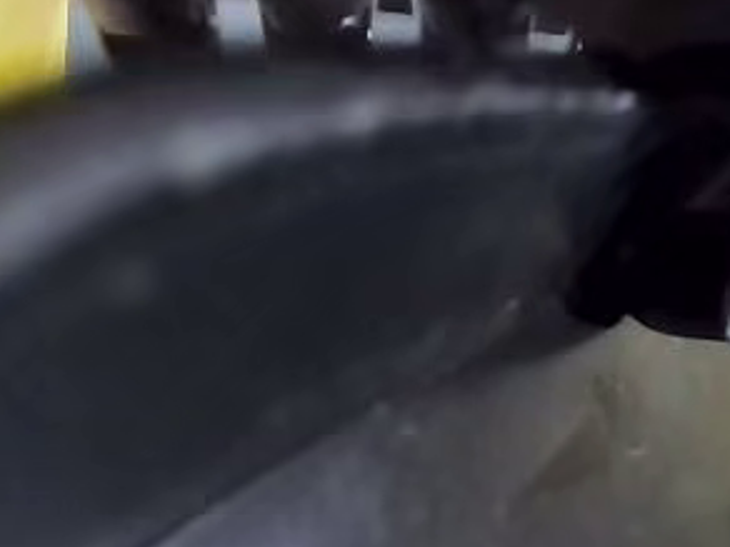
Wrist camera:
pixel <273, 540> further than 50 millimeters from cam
yep

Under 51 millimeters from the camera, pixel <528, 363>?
nope

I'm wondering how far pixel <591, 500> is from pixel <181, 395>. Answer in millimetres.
Pixel <591, 500> lies at a distance from pixel <181, 395> of about 64 millimeters.

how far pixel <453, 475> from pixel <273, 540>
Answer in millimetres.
The distance from pixel <453, 475> to pixel <273, 540> is 29 millimeters.

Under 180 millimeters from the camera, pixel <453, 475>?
yep

